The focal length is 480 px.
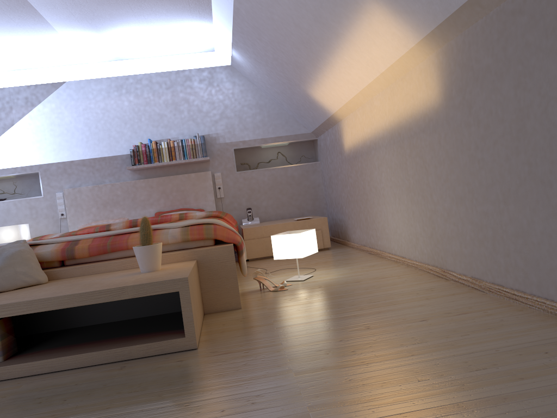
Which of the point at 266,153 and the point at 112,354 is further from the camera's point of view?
the point at 266,153

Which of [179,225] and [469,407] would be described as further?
[179,225]

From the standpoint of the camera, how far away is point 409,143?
120 inches

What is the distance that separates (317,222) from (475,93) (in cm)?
276

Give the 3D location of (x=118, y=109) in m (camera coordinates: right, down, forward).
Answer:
(-1.83, -1.14, 5.53)

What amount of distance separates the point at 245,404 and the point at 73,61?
5027 millimetres

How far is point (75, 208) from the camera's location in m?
5.39

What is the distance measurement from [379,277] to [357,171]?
1448 millimetres

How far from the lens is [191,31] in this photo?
493 cm

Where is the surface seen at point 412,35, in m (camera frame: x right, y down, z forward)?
(0.71, -0.92, 2.57)

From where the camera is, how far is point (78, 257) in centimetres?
266

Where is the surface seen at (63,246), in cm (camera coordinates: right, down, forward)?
(-120, 21, 270)

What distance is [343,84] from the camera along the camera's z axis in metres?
3.80

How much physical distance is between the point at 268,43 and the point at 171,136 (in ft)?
6.31

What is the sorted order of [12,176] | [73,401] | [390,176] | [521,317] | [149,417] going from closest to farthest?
[149,417] < [73,401] < [521,317] < [390,176] < [12,176]

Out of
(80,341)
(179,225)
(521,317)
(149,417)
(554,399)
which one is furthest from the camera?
(179,225)

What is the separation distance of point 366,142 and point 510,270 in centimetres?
199

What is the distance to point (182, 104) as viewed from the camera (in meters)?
5.61

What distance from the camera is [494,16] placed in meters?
2.00

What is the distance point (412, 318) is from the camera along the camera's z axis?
2.05m

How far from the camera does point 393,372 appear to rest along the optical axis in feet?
4.90

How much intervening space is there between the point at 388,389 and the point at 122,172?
476 cm

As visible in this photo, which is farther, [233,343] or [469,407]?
[233,343]
